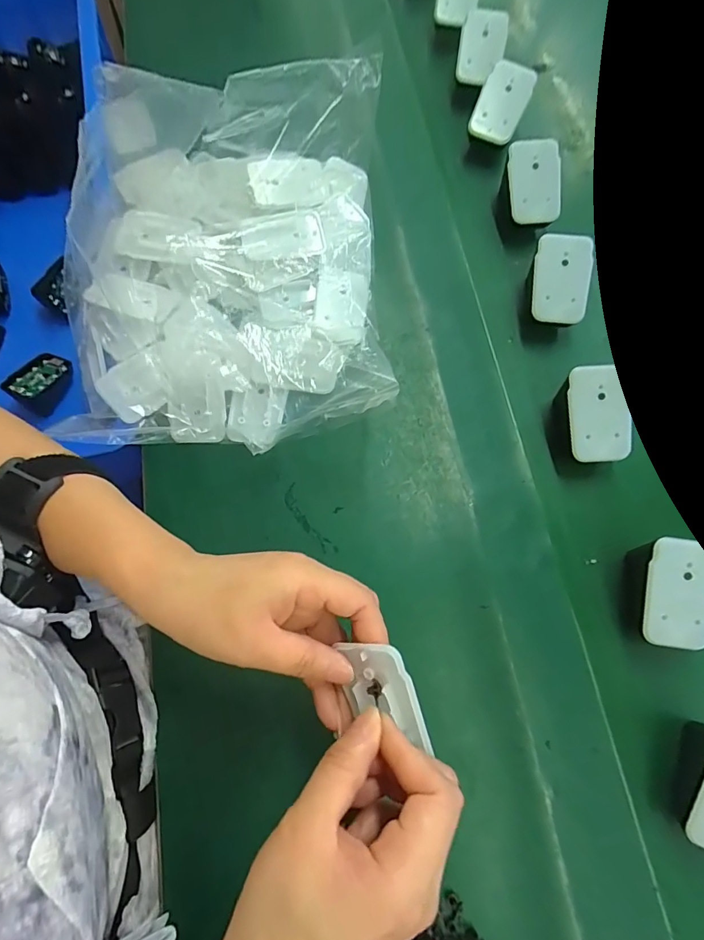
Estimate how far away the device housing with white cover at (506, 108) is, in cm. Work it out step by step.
Opposite edges: (518, 64), (483, 142)
Physical size: about 7.7 cm
Size in the image = sqrt((518 - 483)^2 + (142 - 64)^2) = 85 px
Focal length: about 430 px
Depth = focal length * physical size / size in the image = 430 * 7.7 / 85 = 39.0 cm
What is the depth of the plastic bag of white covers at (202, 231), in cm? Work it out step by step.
Opposite edges: (257, 68), (257, 452)
Physical size: about 29.1 cm
Size in the image = 452 - 68 = 384 px
Depth = focal length * physical size / size in the image = 430 * 29.1 / 384 = 32.6 cm
